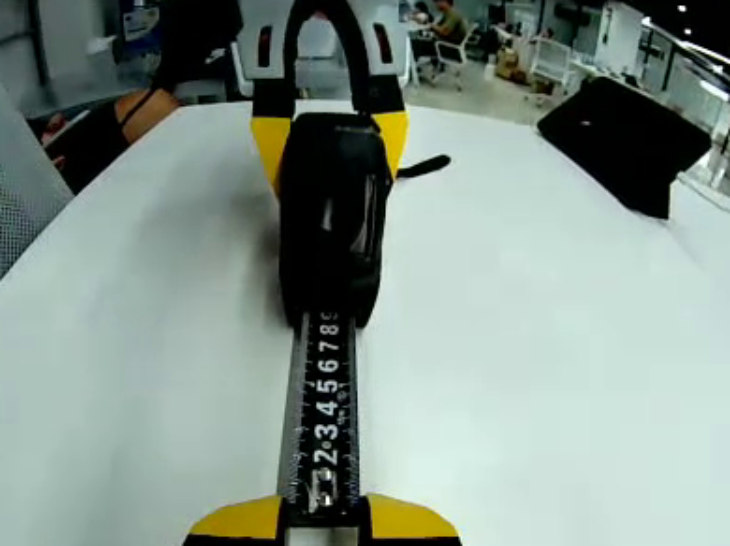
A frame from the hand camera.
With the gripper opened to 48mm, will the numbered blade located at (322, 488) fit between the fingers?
yes
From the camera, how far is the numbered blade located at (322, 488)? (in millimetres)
~122mm
